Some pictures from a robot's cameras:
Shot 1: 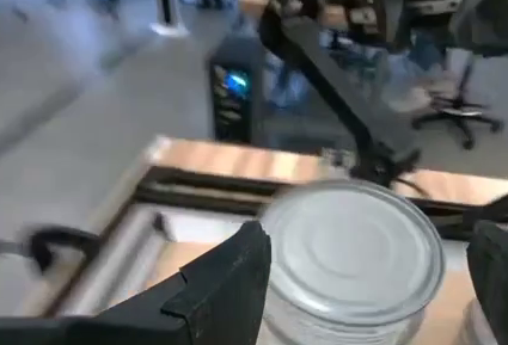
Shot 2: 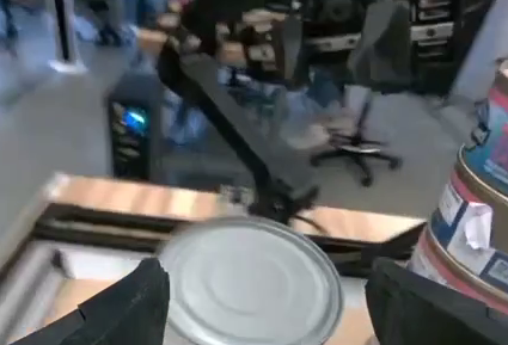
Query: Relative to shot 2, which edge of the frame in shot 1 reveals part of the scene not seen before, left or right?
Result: left
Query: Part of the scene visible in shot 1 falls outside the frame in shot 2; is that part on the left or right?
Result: left
